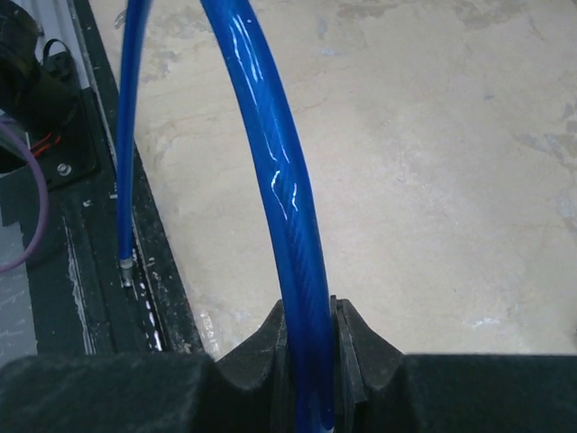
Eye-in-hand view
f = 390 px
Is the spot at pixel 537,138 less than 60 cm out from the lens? yes
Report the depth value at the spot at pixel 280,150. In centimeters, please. 9.5 cm
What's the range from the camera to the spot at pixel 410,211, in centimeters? 37.1 cm
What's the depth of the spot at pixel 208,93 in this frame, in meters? 0.478 m
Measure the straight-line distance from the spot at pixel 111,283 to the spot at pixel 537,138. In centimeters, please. 45.1 cm
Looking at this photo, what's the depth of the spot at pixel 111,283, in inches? 15.8 in
